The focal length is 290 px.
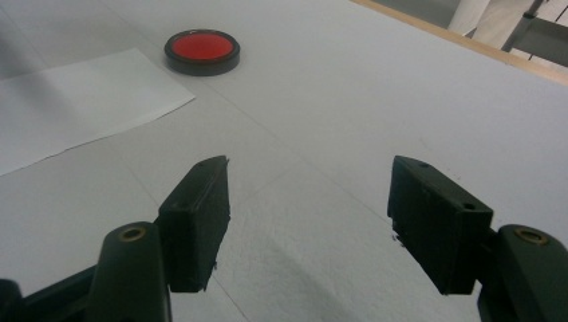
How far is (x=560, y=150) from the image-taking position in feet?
0.755

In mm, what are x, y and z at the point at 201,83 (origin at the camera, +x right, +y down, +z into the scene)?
(-70, -66, 250)

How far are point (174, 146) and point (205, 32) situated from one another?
15.1 centimetres

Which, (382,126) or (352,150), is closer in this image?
(352,150)

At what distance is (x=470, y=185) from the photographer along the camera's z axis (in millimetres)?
196

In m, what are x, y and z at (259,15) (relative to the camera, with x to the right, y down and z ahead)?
(-0.030, -0.181, 0.363)

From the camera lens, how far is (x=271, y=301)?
0.441 ft

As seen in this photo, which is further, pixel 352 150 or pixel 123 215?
pixel 352 150

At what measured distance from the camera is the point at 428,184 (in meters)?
0.078

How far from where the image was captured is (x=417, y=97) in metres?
0.266

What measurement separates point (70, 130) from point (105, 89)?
5.1 centimetres

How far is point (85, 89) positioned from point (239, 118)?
127 millimetres

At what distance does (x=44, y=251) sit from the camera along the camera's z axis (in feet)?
0.462

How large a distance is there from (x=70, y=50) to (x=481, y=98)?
38.8 cm

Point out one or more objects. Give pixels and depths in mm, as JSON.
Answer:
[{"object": "disc", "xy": [201, 51], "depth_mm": 264}]

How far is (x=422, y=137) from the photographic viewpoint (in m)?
0.226

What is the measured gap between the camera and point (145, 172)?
0.588 ft

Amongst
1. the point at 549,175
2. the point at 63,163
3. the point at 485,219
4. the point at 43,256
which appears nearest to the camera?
the point at 485,219
